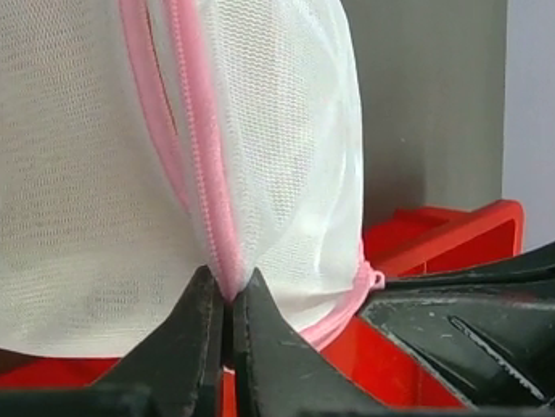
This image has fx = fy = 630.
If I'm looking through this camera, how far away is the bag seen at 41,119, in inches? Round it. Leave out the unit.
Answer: 6
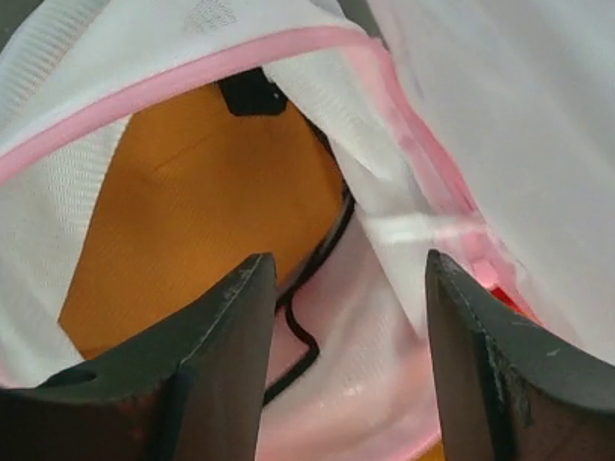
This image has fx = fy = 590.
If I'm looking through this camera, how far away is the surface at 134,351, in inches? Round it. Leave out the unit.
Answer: 3
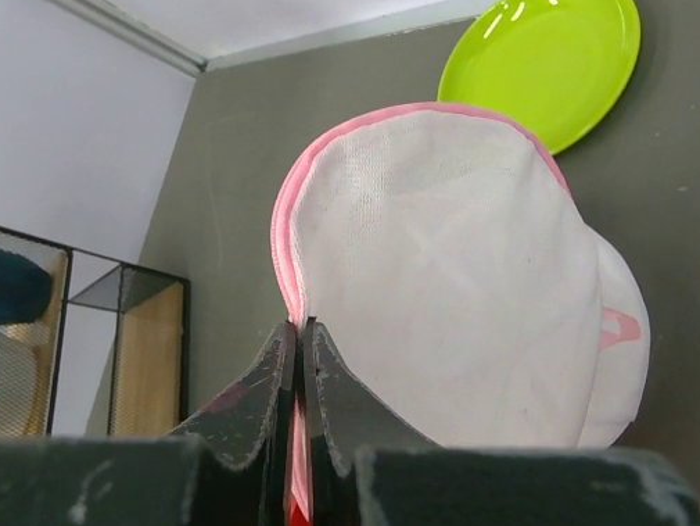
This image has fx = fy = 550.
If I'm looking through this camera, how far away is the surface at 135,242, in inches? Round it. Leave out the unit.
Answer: 34
